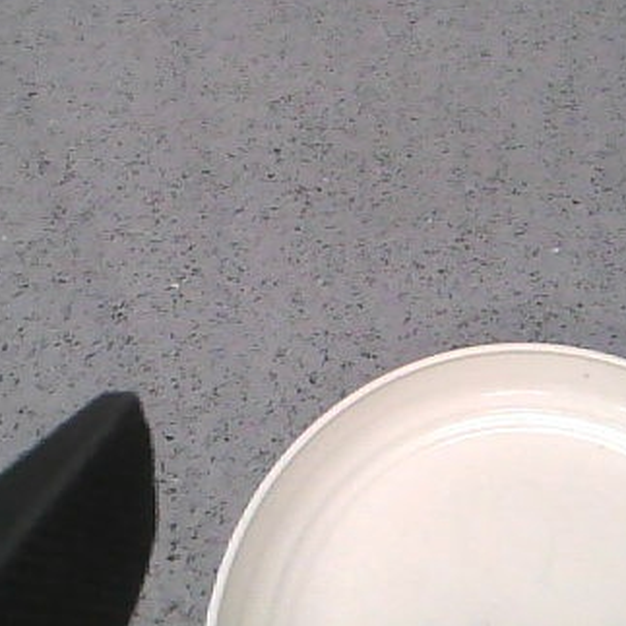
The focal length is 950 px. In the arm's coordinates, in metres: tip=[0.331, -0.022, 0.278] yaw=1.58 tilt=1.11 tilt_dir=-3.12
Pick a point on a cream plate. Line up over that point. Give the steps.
Cream plate: at (481, 533)
Spot straight below the gripper: below the image
Error right in the image: about 0.017 m
Error up in the image: about 0.072 m
Image right, in the arm's axes = (cos(yaw), sin(yaw)) = (cos(1.58), sin(1.58)) = (-0.009, 1.000)
Image up, in the arm's axes = (-sin(yaw), cos(yaw)) = (-1.000, -0.009)
Move = error right * image right + error up * image up = 0.017 * (-0.009, 1.000) + 0.072 * (-1.000, -0.009) = (-0.072, 0.016) m
Target = tip + move = (0.331, -0.022) + (-0.072, 0.016) = (0.259, -0.006) m
Length of the move = sqrt((-0.072)^2 + 0.016^2) = 0.074 m
Lined up to begin with (within 0.02 m)? 0.074 >= 0.02, so no
